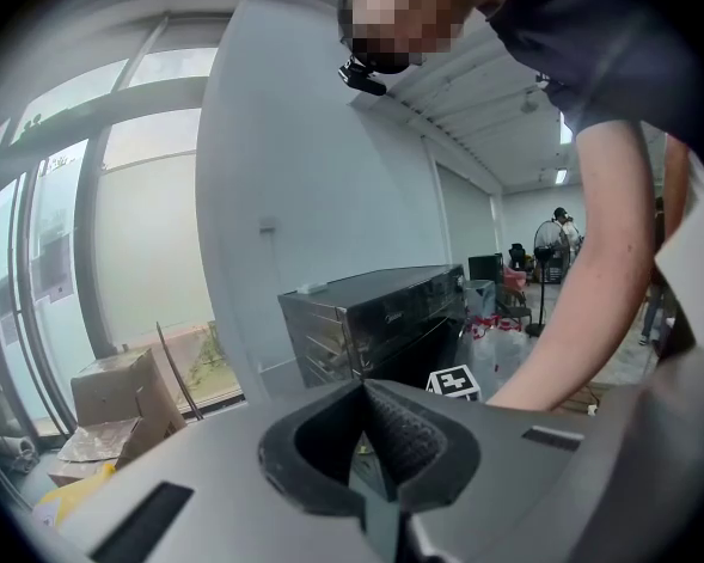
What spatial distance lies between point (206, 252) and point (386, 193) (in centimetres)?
145.5

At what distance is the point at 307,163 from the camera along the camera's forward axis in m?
1.119

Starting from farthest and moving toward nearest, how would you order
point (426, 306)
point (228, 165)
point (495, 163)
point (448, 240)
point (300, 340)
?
point (495, 163) → point (448, 240) → point (228, 165) → point (300, 340) → point (426, 306)

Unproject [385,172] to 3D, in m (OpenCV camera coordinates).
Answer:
(0.305, -1.025, 1.545)

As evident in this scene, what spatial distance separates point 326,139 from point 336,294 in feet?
4.406

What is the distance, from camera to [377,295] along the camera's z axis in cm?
38.0

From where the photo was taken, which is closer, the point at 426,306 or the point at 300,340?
the point at 426,306

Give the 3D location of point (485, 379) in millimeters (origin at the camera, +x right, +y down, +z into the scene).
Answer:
(663, 485, 698)

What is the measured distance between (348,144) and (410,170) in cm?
81.8

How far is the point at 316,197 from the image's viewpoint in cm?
116.1

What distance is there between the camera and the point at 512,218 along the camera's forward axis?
4268 millimetres

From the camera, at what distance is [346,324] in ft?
1.092

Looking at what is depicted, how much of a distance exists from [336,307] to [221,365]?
4.047 ft

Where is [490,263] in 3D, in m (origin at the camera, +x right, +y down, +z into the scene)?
(1.957, -0.271, 2.172)

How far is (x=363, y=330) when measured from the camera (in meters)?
0.338

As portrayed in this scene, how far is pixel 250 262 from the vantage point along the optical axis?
3.079ft

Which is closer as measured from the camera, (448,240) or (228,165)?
(228,165)

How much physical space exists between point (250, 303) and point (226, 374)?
2.066 feet

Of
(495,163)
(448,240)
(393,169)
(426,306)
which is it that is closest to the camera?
(426,306)

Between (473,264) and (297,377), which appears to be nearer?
(297,377)

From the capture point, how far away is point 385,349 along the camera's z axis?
36.1 cm

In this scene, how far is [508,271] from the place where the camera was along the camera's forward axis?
314.3 cm

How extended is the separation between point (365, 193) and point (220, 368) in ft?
5.630
